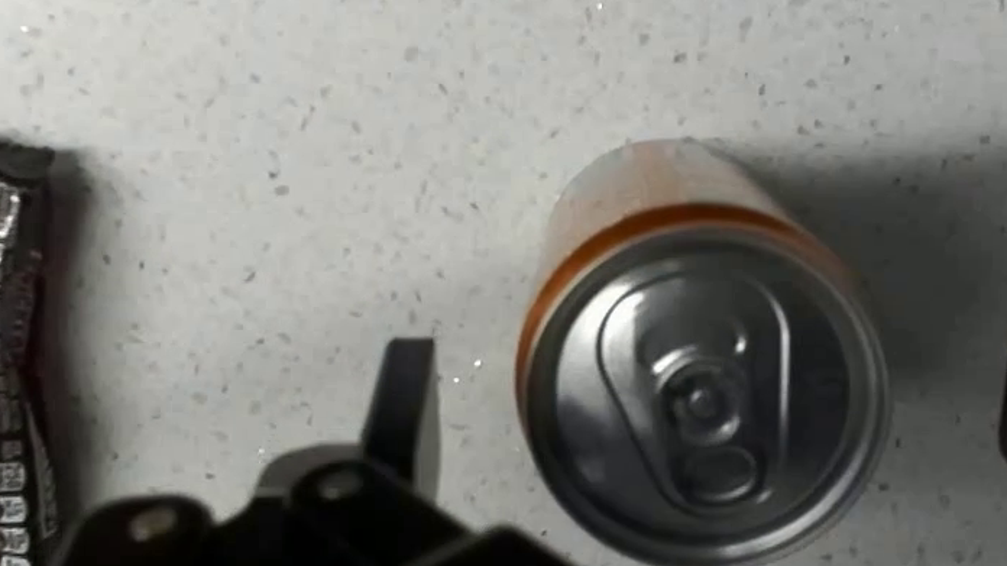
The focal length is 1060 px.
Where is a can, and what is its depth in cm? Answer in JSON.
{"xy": [703, 398], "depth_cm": 14.9}
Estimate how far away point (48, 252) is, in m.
0.260
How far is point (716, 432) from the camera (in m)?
0.149
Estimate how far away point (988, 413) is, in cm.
26.1
